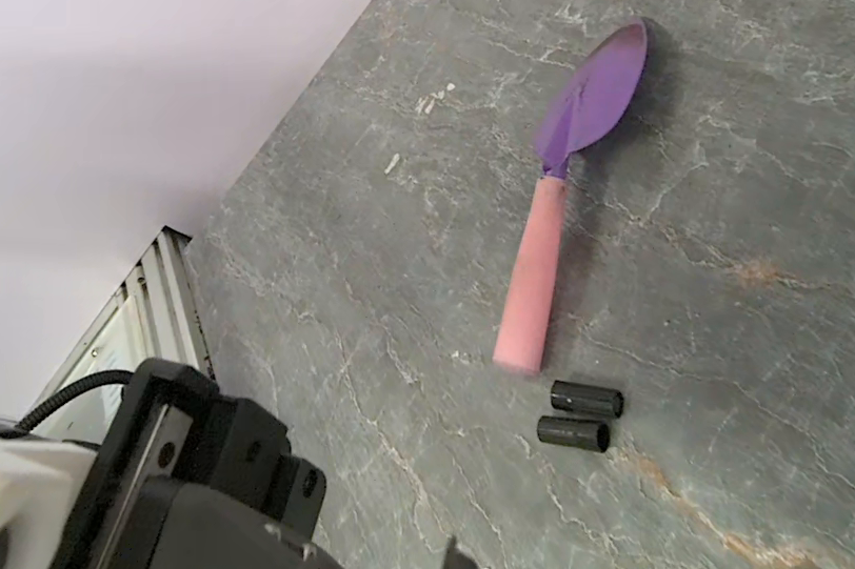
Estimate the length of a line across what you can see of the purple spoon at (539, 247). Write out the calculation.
Real span ≈ 19.4 cm
Opposite edges: (499, 364), (613, 33)
Span in pixels = √((613 − 499)² + (364 − 33)²) = 350 px
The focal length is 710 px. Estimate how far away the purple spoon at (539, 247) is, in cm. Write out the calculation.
Depth = focal length × real span / span in pixels = 710 × 19.4 / 350 = 39.4 cm
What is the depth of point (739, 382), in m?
0.313
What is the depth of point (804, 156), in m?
0.330
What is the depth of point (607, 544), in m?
0.326
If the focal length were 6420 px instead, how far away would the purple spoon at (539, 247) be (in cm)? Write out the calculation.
Depth = focal length × real span / span in pixels = 6420 × 19.4 / 350 = 355.9 cm
